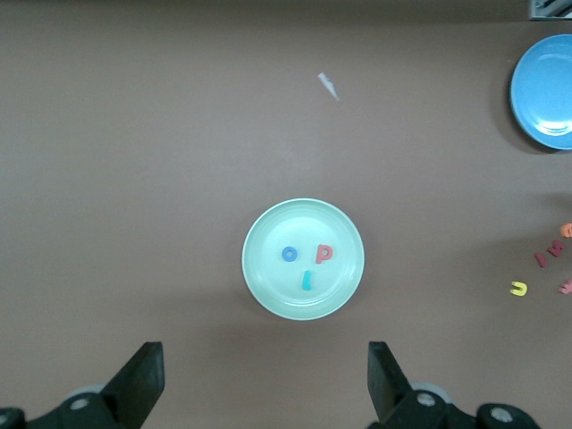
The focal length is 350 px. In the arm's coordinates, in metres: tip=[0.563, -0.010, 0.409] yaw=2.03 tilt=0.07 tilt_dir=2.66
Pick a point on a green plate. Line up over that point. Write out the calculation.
Green plate: pixel (302, 250)
Spot straight below the gripper: (268, 245)
Offset right in the image ≈ 0.057 m
Offset up in the image ≈ -0.010 m
Image right, in the arm's axes = (cos(yaw), sin(yaw)) = (cos(2.03), sin(2.03)) = (-0.443, 0.896)
Image up, in the arm's axes = (-sin(yaw), cos(yaw)) = (-0.896, -0.443)
Move = offset right × image right + offset up × image up = 0.057 × (-0.443, 0.896) + (-0.010) × (-0.896, -0.443) = (-0.016, 0.056) m
Target = tip + move = (0.563, -0.010) + (-0.016, 0.056) = (0.547, 0.046) m
Length of the move = √((-0.016)² + 0.056²) = 0.058 m
Lined up to begin with (within 0.02 m)? 0.058 ≥ 0.02, so no
